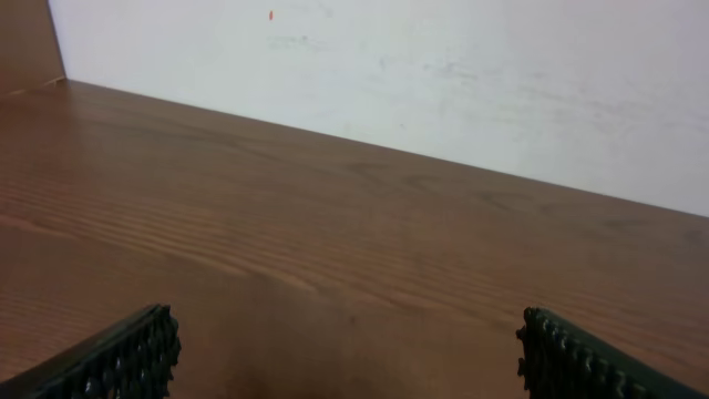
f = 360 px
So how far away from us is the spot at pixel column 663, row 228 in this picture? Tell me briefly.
Estimated at 0.564 metres.
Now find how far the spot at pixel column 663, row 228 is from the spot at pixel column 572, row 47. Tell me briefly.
That's roughly 0.322 metres.
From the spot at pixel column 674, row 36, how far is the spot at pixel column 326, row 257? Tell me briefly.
0.569 metres
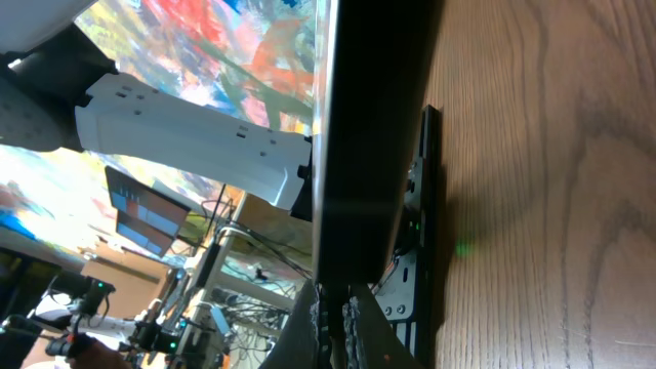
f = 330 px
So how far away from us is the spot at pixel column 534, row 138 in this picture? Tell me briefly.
Estimated at 0.319 metres.
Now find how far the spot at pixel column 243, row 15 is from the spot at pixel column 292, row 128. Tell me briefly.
That's roughly 0.415 metres.
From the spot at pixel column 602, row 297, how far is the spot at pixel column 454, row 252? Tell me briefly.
0.135 metres
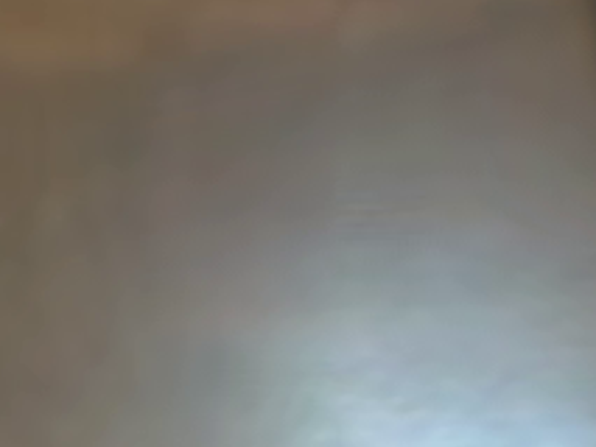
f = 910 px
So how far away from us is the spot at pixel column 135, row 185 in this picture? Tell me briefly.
Estimated at 0.333 metres.
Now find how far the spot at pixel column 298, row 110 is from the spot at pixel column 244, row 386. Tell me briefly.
That's roughly 0.103 metres.
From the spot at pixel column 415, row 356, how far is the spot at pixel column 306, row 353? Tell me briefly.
0.039 metres
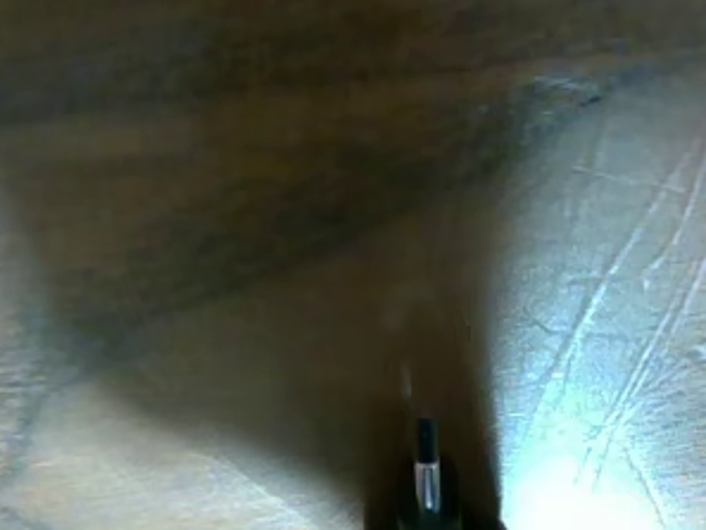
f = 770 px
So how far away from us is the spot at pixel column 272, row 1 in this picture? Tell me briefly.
Estimated at 0.058 metres.
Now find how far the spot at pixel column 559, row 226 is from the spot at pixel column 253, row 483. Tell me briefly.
That's roughly 0.045 metres.
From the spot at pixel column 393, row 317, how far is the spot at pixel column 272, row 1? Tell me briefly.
0.030 metres
